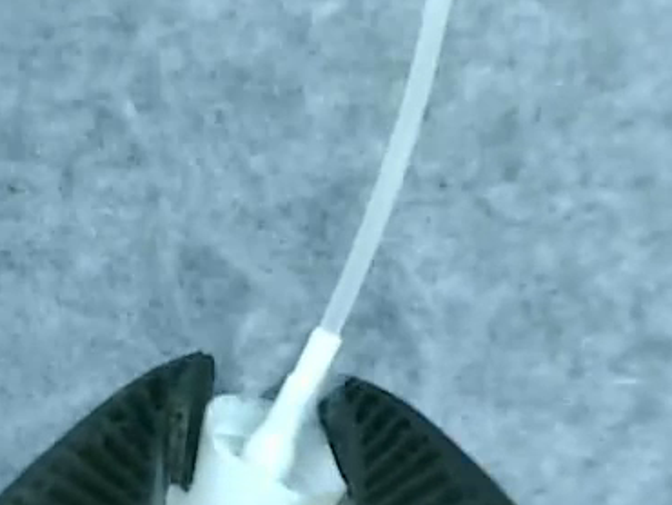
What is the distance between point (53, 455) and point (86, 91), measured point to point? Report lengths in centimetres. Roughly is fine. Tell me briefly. Roughly 5 cm in a straight line.
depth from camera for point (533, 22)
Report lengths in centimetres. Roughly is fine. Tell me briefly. Somewhere near 11 cm.
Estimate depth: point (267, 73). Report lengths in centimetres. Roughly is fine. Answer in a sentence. The camera is 12 cm from point (267, 73).
